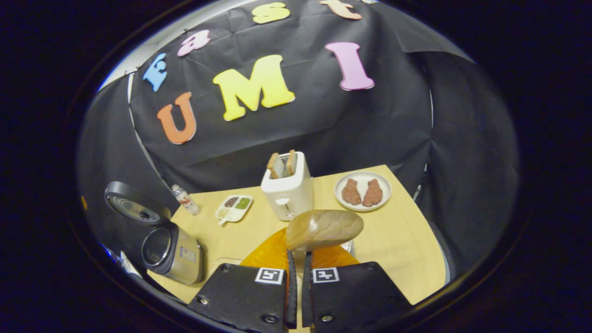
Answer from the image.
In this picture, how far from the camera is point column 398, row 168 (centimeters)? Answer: 74.0 cm.
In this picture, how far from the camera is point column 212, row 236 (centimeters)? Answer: 46.6 cm.
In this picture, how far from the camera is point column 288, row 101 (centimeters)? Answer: 60.1 cm.
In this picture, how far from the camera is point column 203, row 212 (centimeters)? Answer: 61.6 cm.
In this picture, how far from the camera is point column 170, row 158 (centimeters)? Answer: 70.8 cm.
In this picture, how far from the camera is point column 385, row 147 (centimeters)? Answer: 68.0 cm.
